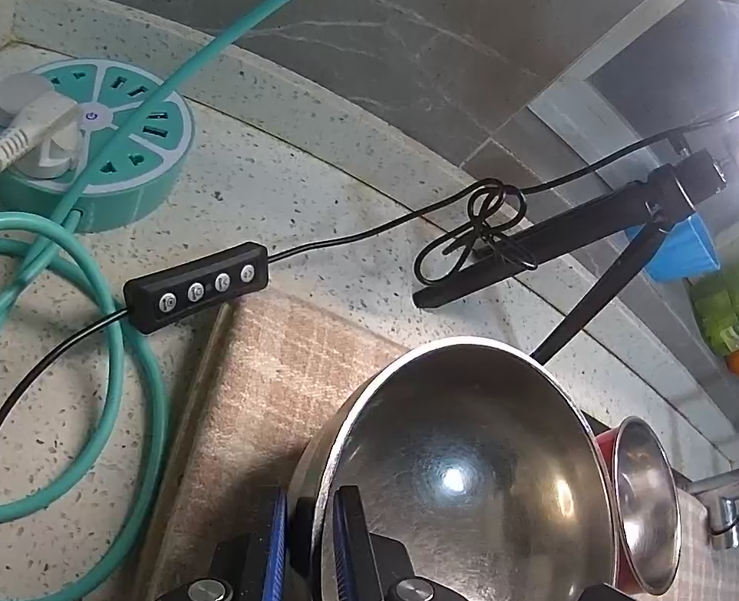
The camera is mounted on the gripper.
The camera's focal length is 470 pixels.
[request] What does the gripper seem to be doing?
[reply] Gripping the rim of a metal bowl
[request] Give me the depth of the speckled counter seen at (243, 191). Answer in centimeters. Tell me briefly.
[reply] Estimated at 28cm.
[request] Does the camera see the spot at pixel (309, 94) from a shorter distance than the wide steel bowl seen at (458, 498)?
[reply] no
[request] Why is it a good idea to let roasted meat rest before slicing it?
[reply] Resting helps the meat hold on to its juices when it is cut.
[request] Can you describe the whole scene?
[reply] A robot's gripper is beside a shiny metal bowl, which rests on a brownish checked surface on a speckled counter. Around it are a round teal and white power strip, a teal cable, a small black button controller on a cord, and a black stand. Grey tiles line the wall behind, with blue and green items off to the right.
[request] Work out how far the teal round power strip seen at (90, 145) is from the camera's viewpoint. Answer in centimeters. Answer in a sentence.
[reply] The camera is 19cm from the teal round power strip seen at (90, 145).
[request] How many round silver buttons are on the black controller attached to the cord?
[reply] There are four buttons on the controller.
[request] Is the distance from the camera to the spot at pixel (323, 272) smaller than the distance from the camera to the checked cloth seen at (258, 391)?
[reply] no
